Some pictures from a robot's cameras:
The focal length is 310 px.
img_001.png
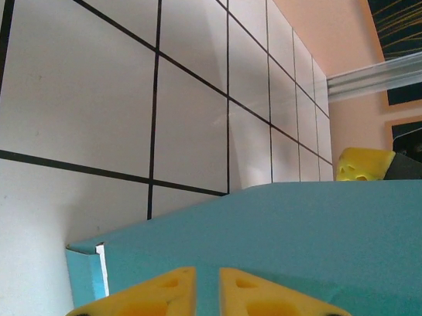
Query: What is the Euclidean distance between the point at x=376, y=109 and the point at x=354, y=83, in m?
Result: 0.072 m.
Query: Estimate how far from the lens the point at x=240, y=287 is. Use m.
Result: 0.077 m.
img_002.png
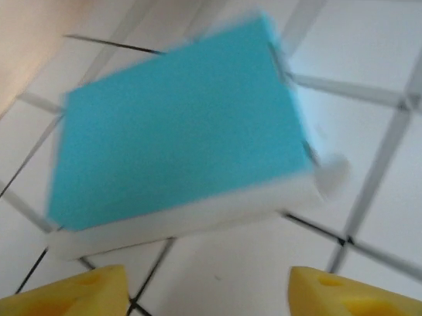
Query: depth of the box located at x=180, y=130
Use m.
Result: 0.219 m.
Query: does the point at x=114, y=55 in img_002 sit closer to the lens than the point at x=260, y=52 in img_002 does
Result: No.
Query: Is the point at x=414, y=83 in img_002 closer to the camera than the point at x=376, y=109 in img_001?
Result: Yes.
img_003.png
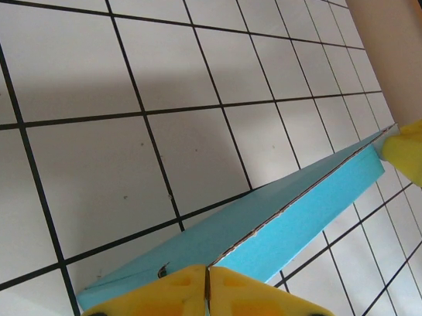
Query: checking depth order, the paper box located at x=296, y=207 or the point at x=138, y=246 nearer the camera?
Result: The paper box located at x=296, y=207.
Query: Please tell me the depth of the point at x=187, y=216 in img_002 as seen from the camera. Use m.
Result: 0.218 m.
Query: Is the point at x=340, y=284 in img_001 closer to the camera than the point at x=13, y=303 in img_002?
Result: No.
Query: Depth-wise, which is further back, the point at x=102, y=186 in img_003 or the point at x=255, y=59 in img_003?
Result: The point at x=255, y=59 in img_003.
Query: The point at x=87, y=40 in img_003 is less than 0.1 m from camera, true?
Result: No.
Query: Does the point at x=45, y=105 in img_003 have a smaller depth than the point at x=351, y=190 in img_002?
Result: No.
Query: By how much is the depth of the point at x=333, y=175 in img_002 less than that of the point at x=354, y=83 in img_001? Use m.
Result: 0.460 m.
